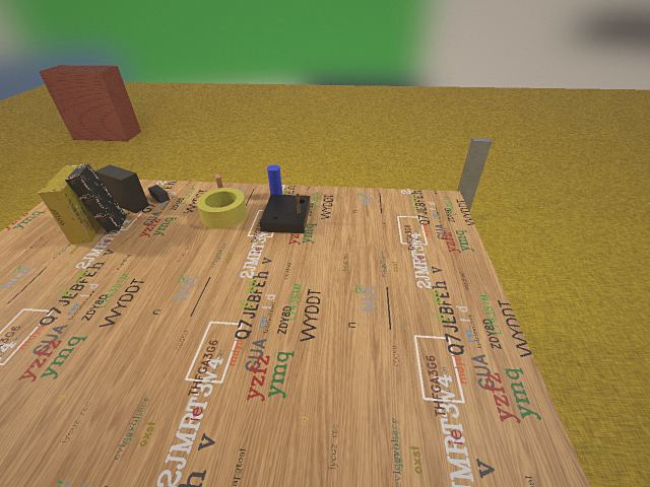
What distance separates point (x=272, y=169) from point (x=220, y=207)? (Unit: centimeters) 17
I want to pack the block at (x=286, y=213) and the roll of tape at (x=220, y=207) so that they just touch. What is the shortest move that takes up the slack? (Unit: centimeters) 5
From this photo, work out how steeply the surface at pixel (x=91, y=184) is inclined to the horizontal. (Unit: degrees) 79
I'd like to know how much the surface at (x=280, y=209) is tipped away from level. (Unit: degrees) 0
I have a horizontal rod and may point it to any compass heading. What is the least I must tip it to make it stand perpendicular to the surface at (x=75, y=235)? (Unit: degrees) 0
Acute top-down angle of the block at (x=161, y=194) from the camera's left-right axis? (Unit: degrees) 43
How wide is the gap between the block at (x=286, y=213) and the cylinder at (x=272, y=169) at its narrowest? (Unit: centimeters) 2
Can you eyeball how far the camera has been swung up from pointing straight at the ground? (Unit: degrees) 51
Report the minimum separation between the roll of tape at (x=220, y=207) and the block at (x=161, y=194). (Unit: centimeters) 13
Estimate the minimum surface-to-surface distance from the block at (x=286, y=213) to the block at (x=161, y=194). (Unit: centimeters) 28
